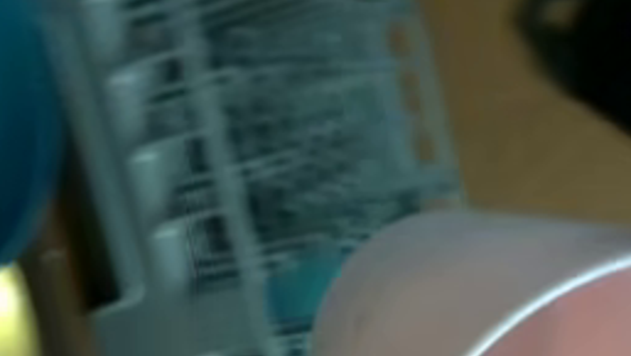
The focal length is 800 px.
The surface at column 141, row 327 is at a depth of 41.3 centimetres.
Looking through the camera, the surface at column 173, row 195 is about 40.5 centimetres away.
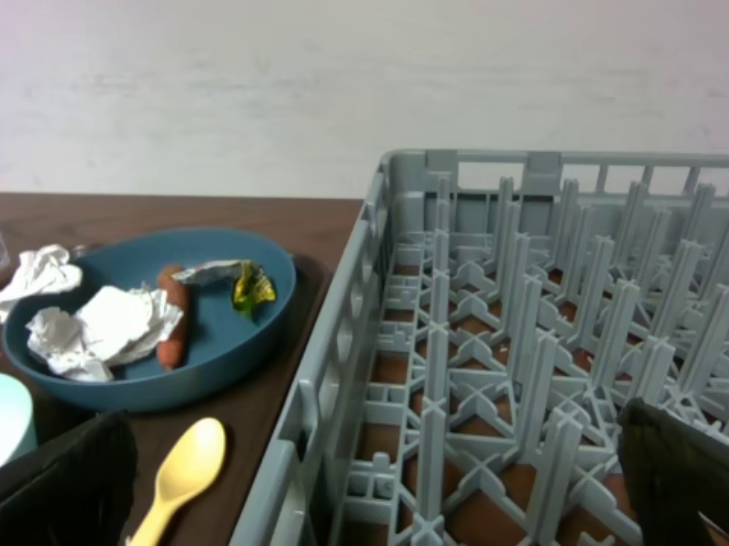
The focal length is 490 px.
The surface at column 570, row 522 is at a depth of 24.5 centimetres.
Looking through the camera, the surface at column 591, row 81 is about 52.5 centimetres away.
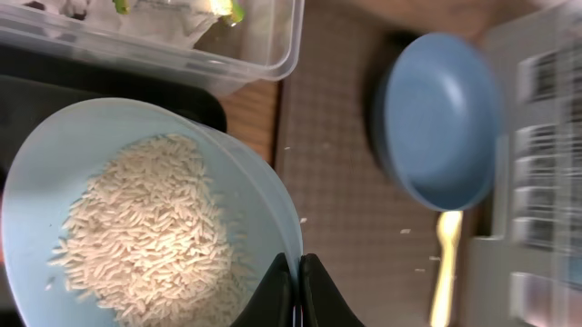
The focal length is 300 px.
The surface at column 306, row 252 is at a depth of 29.9 centimetres.
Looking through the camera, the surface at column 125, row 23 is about 20.1 centimetres away.
